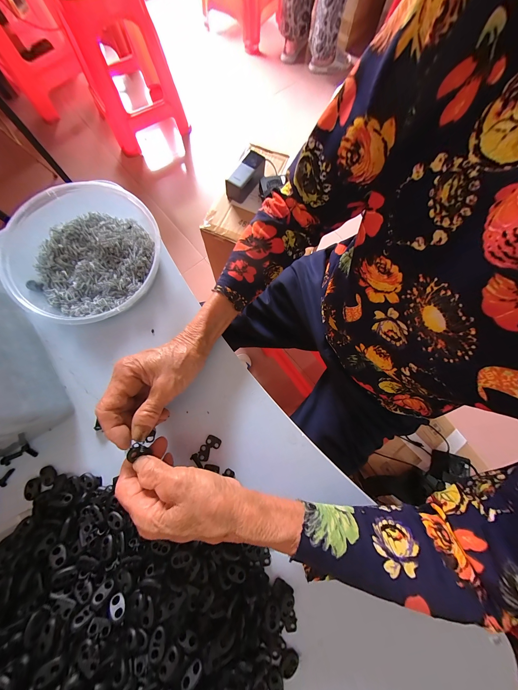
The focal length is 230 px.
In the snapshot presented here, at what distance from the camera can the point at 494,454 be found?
2.038ft

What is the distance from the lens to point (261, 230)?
0.951 feet

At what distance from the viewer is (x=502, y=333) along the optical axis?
17.5 cm

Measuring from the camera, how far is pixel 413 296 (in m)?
0.240

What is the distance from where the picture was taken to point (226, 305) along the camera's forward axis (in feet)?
0.919

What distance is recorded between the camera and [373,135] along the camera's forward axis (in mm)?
207

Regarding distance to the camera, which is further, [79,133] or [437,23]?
[79,133]

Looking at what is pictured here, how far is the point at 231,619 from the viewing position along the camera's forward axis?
0.214 metres

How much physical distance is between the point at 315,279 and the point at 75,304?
0.390 meters

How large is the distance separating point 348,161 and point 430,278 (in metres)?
0.141

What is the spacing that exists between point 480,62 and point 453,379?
23.3 cm

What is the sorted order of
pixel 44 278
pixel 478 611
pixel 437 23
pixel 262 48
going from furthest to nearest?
pixel 262 48 → pixel 44 278 → pixel 478 611 → pixel 437 23

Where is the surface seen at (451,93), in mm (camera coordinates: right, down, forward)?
(134, -175, 161)

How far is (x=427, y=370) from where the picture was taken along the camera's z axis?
0.250 metres

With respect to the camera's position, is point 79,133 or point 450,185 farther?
point 79,133

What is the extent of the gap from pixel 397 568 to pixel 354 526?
3.8cm

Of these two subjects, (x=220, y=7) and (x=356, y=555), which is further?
(x=220, y=7)

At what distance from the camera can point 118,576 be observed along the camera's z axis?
22.0 cm

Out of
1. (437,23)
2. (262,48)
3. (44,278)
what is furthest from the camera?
(262,48)

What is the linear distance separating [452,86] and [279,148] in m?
2.315

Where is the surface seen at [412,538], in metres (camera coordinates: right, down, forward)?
(0.133, 0.168, 0.195)

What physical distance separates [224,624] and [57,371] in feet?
1.087

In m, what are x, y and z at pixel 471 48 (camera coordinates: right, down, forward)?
(0.134, -0.187, 0.146)
